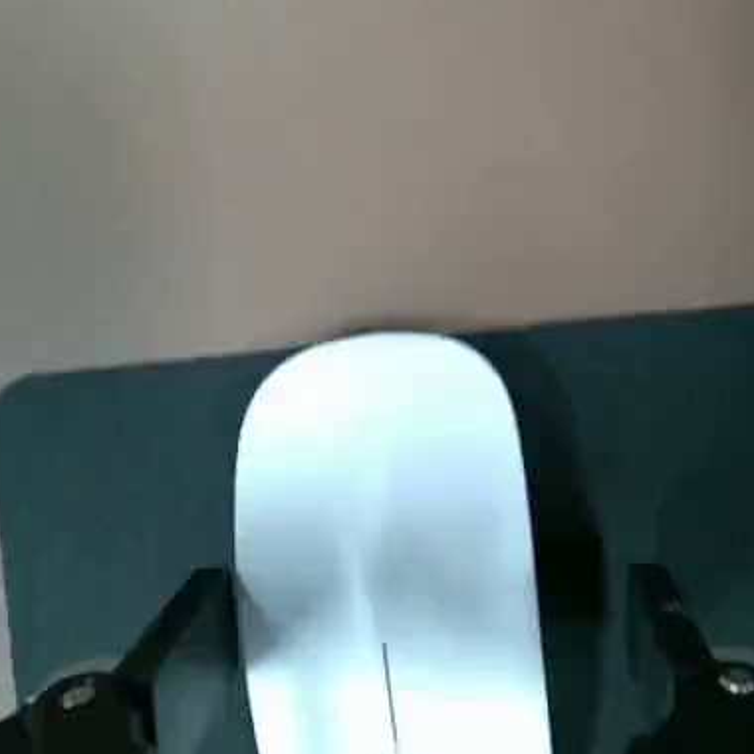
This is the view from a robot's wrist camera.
Distance from the fingertips to the white mouse: 0.02 m.
